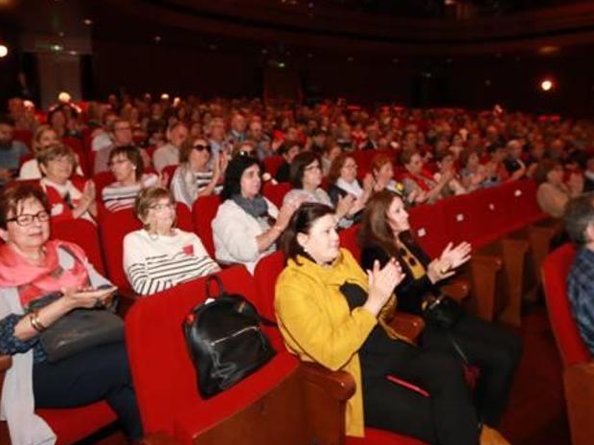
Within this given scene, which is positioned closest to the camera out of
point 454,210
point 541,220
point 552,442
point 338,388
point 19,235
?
point 338,388

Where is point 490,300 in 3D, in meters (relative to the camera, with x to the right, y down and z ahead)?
(1.21, 0.49, 3.32)

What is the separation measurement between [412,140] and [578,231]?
15.5 feet

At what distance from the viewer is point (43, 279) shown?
2.04 m

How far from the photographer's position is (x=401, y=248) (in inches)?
102

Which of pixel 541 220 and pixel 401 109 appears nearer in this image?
pixel 541 220

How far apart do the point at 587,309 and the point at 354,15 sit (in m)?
15.9

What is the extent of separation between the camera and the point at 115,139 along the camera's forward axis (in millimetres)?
5559

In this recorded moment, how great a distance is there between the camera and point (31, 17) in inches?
443

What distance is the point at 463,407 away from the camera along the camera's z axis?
6.00 feet

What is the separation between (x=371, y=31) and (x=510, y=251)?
1454 centimetres

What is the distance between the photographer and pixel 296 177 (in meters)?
3.53

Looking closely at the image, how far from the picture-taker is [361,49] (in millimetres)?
16770

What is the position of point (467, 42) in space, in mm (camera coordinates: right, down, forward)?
(5513, -5835, 17210)

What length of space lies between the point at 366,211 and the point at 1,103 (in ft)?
38.8

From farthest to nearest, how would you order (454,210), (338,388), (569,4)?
(569,4) → (454,210) → (338,388)

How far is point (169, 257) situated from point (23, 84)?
11831 mm

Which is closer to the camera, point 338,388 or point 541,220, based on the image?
point 338,388

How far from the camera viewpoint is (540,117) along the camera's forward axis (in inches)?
617

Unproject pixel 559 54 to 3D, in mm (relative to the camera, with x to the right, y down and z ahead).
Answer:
(8192, -5253, 16408)

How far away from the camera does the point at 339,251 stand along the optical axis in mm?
2219

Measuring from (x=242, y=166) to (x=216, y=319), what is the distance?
1.50 meters

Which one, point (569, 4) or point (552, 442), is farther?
point (569, 4)
